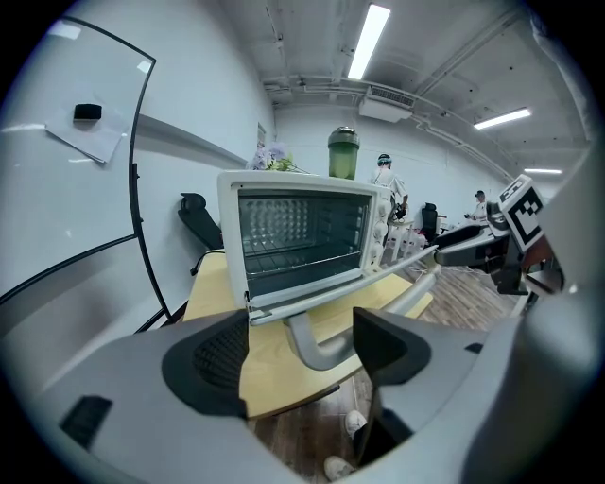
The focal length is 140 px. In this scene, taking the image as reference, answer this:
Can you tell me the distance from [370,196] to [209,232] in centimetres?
120.5

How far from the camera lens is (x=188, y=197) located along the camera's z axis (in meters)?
0.947

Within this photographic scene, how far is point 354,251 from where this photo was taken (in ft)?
1.342

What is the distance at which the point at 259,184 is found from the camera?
209 mm

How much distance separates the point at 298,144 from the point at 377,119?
1.911m

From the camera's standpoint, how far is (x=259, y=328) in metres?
0.240

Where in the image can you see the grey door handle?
[316,345]

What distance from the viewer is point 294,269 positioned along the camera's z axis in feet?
0.984

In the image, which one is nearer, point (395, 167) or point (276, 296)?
point (276, 296)

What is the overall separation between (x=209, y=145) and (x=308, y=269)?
147.9cm

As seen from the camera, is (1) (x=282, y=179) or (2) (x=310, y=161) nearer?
(1) (x=282, y=179)

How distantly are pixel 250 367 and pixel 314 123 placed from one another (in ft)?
11.982

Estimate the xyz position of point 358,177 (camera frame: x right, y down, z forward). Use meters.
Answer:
(1.262, -1.382, 2.823)

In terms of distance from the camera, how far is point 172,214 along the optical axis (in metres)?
0.884

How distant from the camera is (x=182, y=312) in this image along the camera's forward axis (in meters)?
0.979

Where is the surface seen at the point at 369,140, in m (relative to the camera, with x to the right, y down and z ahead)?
(1.497, -2.197, 2.563)

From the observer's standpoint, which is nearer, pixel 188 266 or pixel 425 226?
pixel 188 266

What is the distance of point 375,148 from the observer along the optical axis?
2603 millimetres
